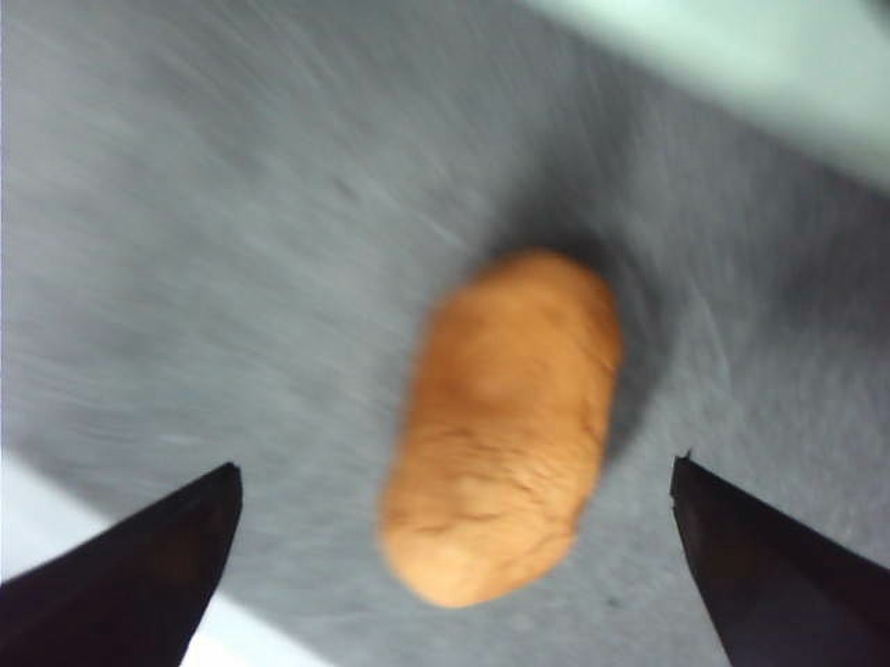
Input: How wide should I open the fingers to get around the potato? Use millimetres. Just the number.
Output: 45
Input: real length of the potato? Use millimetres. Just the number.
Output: 84
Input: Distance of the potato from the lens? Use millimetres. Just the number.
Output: 134
